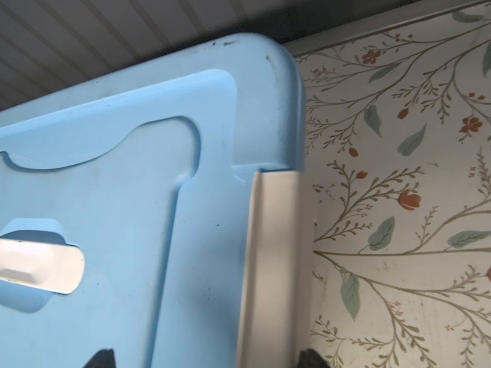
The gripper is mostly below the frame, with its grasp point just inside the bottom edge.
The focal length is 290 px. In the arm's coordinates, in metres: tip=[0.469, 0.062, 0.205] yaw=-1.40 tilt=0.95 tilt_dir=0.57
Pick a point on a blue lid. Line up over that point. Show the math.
Blue lid: at (114, 169)
Where the gripper would land: (216, 362)
Gap right in the image ≈ -0.062 m
Gap up in the image ≈ 0.089 m
Image right, in the arm's axes = (cos(yaw), sin(yaw)) = (cos(-1.40), sin(-1.40)) = (0.170, -0.985)
Image up, in the arm's axes = (-sin(yaw), cos(yaw)) = (0.985, 0.170)
Move = gap right * image right + gap up * image up = -0.062 * (0.170, -0.985) + 0.089 * (0.985, 0.170) = (0.077, 0.076) m
Goal = tip + move = (0.469, 0.062) + (0.077, 0.076) = (0.546, 0.138) m
Length of the move = sqrt(0.077^2 + 0.076^2) = 0.108 m
Lined up already (within 0.02 m)? 0.108 >= 0.02, so no
